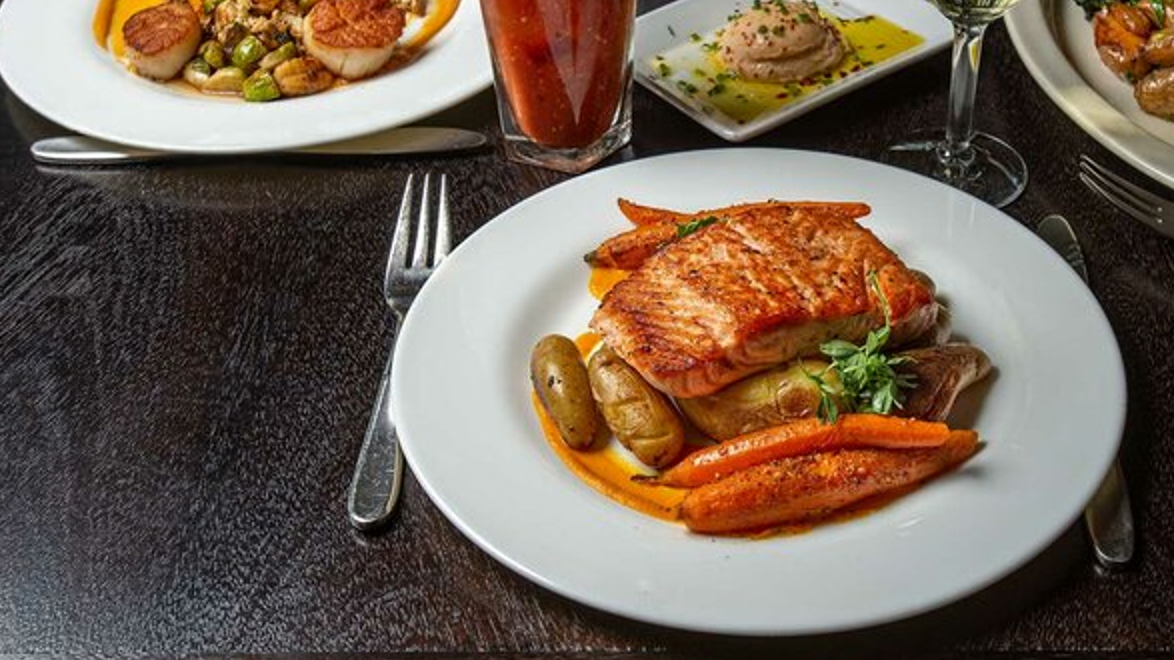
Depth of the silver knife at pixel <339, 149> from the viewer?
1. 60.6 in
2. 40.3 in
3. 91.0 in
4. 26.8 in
2. 40.3 in
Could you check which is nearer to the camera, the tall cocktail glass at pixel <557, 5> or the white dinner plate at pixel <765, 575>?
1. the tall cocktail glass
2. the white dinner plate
2. the white dinner plate
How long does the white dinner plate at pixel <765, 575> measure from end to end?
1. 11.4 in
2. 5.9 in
1. 11.4 in
